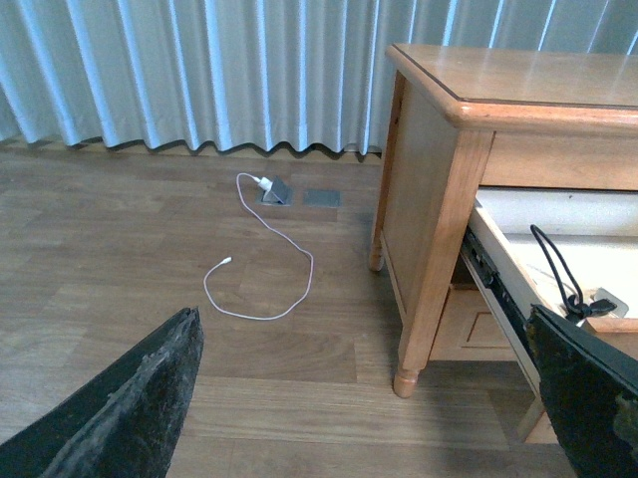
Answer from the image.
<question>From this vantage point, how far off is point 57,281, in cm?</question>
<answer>roughly 94.2cm</answer>
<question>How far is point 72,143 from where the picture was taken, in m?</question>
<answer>roughly 1.582m</answer>
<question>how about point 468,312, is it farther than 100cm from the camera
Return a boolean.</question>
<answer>false</answer>
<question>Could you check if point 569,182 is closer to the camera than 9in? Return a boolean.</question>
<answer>false</answer>
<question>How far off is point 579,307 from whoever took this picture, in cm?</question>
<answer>roughly 41.6cm</answer>
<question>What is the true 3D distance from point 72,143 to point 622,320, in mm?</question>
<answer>roughly 1834mm</answer>
